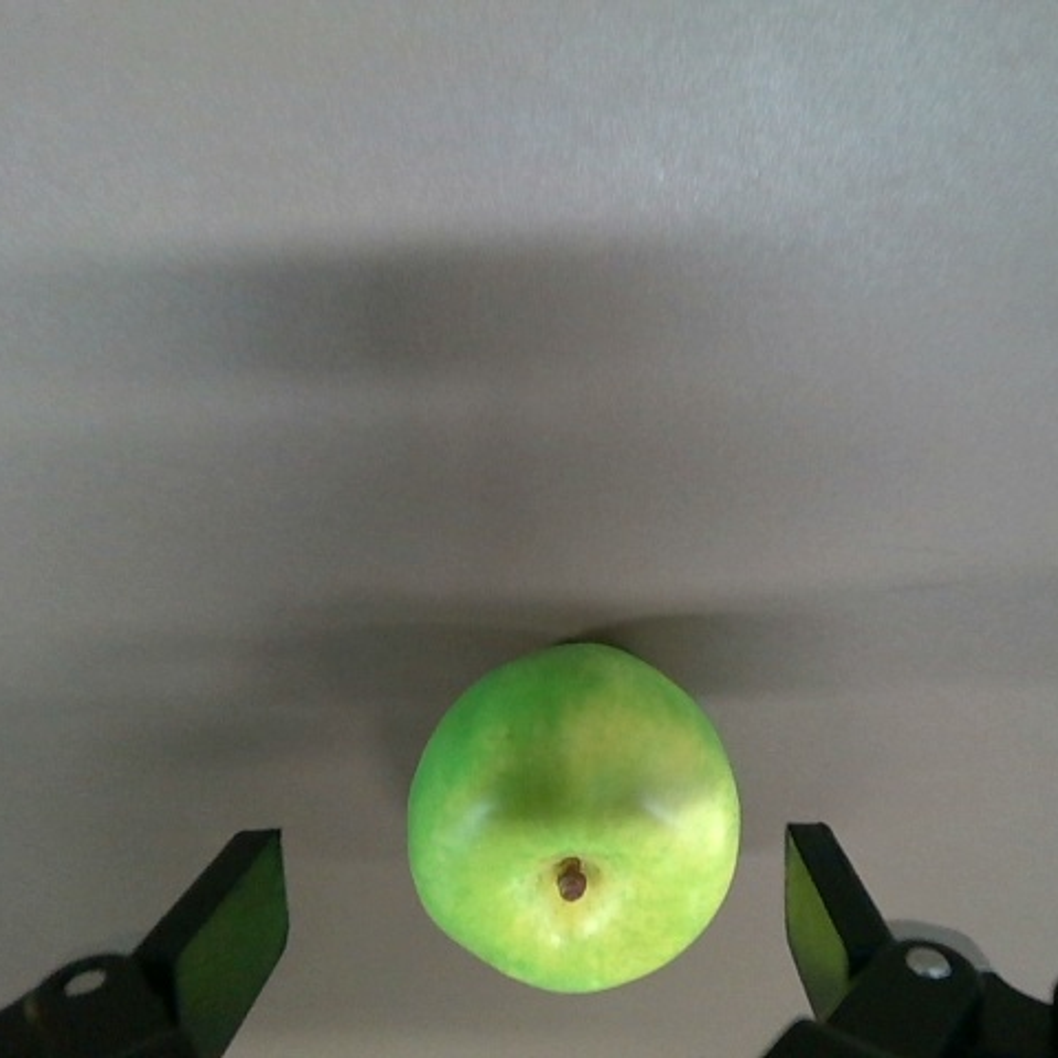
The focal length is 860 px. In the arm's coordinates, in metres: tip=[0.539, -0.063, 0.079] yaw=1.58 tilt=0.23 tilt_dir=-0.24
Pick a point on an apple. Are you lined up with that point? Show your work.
Apple: at (571, 816)
Going straight down, the gripper lands at: (546, 774)
Error right in the image: about 0.005 m
Error up in the image: about -0.008 m
Image right, in the arm's axes = (cos(yaw), sin(yaw)) = (cos(1.58), sin(1.58)) = (-0.009, 1.000)
Image up, in the arm's axes = (-sin(yaw), cos(yaw)) = (-1.000, -0.009)
Move = error right * image right + error up * image up = 0.005 * (-0.009, 1.000) + (-0.008) * (-1.000, -0.009) = (0.008, 0.005) m
Goal = tip + move = (0.539, -0.063) + (0.008, 0.005) = (0.547, -0.058) m
Length of the move = sqrt(0.008^2 + 0.005^2) = 0.009 m
Lined up (within 0.02 m)? 0.009 < 0.02, so yes
